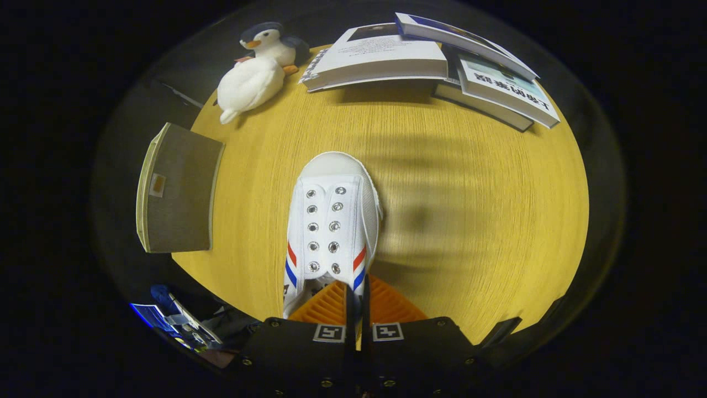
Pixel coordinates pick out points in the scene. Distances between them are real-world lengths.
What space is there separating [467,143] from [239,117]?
18.84 inches

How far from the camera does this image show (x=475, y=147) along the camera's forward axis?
205mm

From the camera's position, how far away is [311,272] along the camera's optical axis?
0.420 ft

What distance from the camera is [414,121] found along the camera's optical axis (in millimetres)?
228

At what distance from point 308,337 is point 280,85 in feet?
1.473

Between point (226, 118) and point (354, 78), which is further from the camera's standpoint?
point (226, 118)

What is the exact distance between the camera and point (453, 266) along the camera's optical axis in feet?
0.644

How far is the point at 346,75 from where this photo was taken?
169 mm

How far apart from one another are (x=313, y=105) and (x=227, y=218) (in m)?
0.286

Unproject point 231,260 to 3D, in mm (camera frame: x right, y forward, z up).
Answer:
(-244, 269, -118)

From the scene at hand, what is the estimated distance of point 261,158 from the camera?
276 millimetres

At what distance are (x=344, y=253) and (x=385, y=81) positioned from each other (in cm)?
29.8

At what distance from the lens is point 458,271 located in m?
0.194

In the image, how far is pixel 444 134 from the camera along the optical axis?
0.217 m

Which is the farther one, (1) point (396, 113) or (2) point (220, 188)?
(2) point (220, 188)

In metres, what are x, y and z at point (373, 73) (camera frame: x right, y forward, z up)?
(0.017, 0.162, 0.185)

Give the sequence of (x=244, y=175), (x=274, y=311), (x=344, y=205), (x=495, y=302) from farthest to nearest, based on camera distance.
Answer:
(x=244, y=175), (x=274, y=311), (x=495, y=302), (x=344, y=205)

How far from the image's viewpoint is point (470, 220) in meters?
0.199

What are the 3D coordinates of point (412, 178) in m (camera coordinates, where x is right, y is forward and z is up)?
(0.067, 0.221, 0.041)

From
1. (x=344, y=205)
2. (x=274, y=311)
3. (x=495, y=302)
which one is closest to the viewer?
(x=344, y=205)

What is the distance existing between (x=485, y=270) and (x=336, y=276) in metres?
0.200

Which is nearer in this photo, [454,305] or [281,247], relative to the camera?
[454,305]

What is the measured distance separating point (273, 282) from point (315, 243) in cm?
18.6
